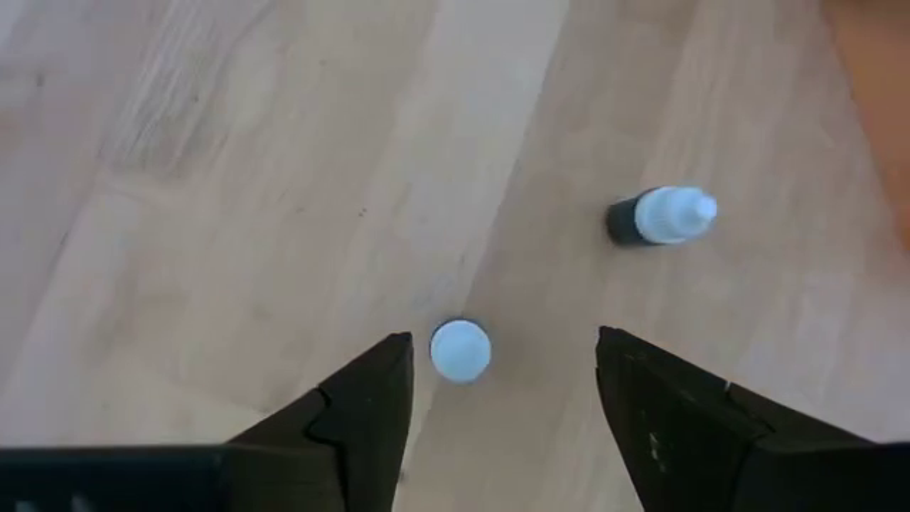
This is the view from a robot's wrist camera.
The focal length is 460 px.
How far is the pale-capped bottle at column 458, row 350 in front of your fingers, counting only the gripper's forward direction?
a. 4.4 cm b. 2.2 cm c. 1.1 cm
b

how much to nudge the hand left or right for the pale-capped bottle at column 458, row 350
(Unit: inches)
Left by 0.4 in.

